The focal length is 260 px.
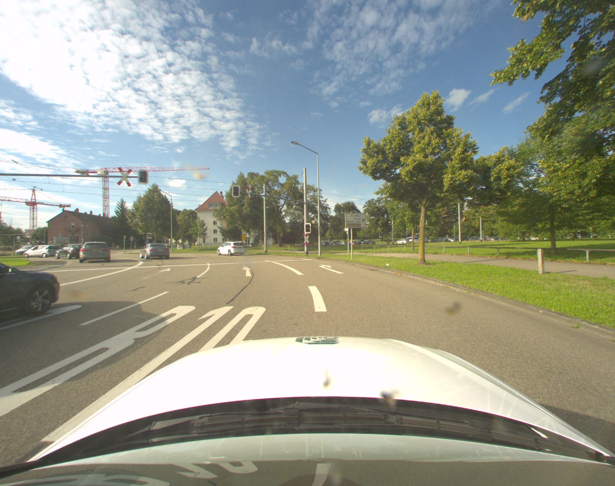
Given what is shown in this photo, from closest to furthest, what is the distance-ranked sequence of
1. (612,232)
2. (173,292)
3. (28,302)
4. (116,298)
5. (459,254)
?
(28,302), (116,298), (173,292), (459,254), (612,232)

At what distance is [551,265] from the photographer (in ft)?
38.3

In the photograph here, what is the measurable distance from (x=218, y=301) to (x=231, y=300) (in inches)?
13.3

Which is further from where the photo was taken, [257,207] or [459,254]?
[257,207]

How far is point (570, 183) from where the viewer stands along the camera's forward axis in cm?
644

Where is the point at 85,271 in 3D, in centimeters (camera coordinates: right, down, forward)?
(-1178, 146, 1424)

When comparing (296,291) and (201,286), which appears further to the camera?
(201,286)

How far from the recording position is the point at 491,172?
11724 millimetres

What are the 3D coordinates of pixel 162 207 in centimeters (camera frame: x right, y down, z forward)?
(-2599, -633, 4742)

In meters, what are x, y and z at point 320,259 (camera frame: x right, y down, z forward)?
(1.06, 1.31, 20.90)

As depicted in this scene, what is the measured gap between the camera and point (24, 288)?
5.27m

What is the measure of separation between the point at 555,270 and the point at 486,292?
21.8ft

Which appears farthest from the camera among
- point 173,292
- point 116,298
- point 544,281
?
point 544,281

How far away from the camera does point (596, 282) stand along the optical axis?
300 inches

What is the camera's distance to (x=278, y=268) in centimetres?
1421

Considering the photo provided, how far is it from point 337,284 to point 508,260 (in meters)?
11.8

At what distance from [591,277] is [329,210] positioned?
158 feet

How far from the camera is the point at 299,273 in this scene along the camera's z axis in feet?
39.3

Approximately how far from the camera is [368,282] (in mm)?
9123

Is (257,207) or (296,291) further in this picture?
(257,207)

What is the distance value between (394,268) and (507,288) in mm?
5685

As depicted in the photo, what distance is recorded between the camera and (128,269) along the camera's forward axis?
1467 cm

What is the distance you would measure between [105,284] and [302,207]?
1618 inches
